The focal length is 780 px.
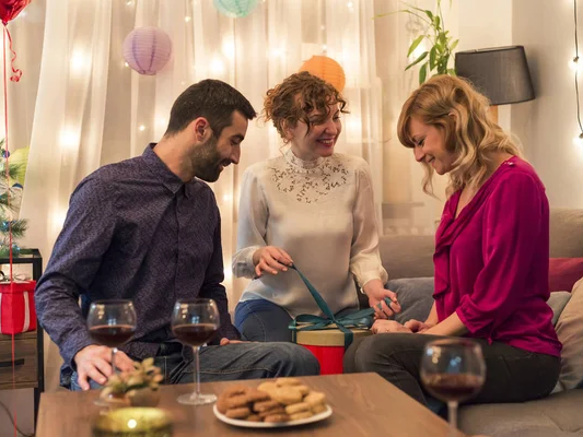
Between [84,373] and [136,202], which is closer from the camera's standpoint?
[84,373]

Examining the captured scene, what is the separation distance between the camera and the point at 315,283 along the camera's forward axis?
2.87 meters

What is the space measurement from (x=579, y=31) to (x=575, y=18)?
69 mm

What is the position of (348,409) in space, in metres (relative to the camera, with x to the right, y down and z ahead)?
(0.11, 0.37, 1.53)

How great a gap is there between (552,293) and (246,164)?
1.94 m

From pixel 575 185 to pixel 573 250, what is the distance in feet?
2.99

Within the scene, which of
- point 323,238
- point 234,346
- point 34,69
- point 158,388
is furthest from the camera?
point 34,69

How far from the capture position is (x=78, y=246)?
2035 millimetres

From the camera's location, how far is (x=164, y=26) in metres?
3.96

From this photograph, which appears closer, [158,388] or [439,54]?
[158,388]

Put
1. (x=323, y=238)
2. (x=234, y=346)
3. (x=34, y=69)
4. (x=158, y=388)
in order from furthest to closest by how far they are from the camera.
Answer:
(x=34, y=69)
(x=323, y=238)
(x=234, y=346)
(x=158, y=388)

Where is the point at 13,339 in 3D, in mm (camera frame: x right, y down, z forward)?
(-1123, 489, 3180)

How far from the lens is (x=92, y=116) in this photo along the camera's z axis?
384 centimetres

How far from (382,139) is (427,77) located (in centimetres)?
44

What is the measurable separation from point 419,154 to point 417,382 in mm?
685

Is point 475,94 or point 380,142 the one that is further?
point 380,142

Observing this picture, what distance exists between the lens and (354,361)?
224cm

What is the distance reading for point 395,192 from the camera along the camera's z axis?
4342 millimetres

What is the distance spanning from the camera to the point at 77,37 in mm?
3841

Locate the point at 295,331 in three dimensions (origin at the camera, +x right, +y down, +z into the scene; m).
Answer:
(0.01, 0.36, 2.50)

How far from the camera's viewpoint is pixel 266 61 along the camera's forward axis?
4.11 metres

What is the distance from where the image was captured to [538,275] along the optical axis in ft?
7.07

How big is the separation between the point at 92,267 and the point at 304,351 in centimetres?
60
